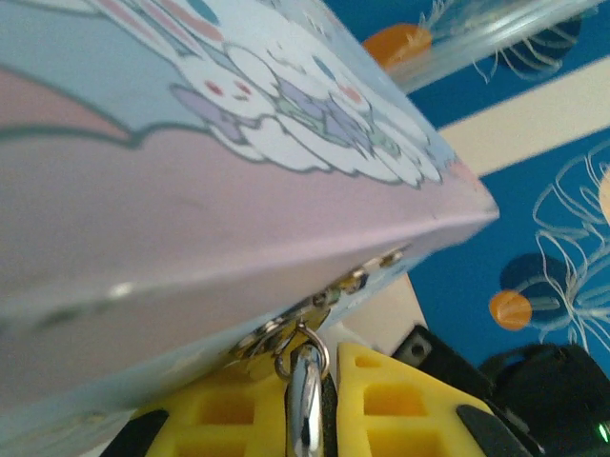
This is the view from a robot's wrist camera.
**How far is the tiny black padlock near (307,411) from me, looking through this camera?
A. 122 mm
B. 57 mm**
B

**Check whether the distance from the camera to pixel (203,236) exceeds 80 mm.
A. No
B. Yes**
A

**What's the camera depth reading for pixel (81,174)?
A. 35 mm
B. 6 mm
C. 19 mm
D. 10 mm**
A

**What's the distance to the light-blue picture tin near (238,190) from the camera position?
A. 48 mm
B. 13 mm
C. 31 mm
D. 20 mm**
A

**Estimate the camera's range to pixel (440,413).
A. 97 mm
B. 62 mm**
B

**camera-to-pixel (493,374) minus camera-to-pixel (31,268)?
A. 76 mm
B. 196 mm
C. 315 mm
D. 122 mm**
B

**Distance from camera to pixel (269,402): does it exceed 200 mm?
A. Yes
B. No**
B

